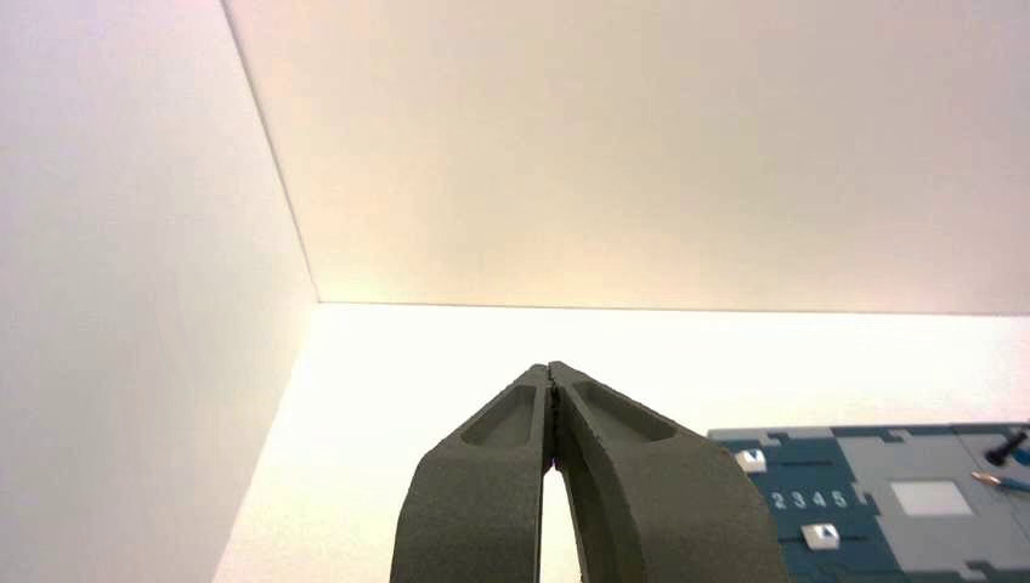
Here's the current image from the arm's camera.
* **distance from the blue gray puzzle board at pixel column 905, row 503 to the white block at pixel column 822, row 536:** 82 millimeters
